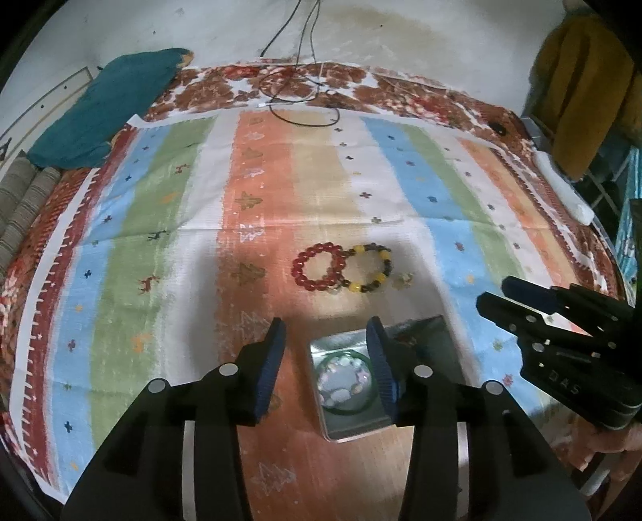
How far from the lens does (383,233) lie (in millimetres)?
360

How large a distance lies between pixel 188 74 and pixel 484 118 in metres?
1.209

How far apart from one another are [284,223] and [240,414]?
0.302 m

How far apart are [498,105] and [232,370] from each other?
57.13 inches

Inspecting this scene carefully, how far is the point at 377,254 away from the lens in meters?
0.339

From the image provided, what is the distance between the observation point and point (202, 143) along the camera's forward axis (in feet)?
1.401

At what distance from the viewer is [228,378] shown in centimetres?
7.3

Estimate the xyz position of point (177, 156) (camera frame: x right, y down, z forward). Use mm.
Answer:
(-298, -218, 400)

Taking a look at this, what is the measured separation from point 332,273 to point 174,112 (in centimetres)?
64.9

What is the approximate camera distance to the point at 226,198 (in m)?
0.352

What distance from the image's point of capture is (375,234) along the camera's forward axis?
1.172 feet

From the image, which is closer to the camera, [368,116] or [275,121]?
[275,121]

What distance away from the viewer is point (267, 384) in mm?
81

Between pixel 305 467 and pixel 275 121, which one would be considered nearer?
pixel 305 467

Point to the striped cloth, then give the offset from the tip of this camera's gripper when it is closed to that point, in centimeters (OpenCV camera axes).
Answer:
(168,209), offset (-24.6, -12.3, 19.6)

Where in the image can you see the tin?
(356, 431)

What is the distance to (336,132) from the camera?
0.510 meters

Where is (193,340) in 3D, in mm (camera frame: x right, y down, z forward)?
(-142, 82, 232)

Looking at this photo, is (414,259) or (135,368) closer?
(135,368)
